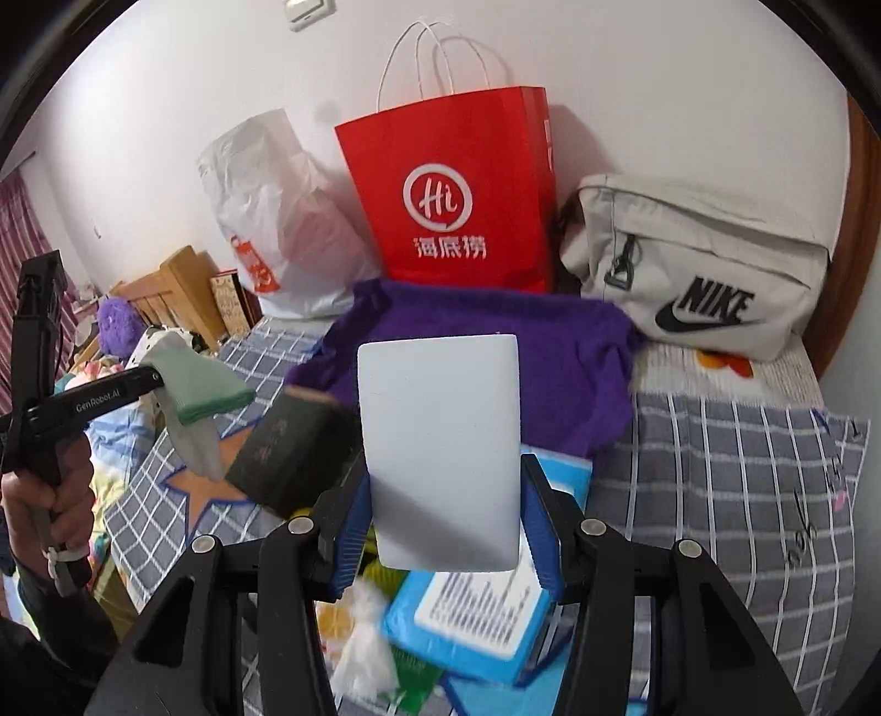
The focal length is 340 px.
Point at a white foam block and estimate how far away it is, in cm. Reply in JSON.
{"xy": [439, 401], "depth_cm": 10.1}
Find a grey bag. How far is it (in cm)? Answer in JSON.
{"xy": [705, 267], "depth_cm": 25.8}
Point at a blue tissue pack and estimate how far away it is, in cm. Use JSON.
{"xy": [478, 625], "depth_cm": 15.4}
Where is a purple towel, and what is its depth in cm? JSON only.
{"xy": [576, 344], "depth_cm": 34.9}
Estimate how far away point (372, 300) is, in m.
0.458
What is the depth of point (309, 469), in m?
0.269
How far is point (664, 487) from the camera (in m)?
0.227
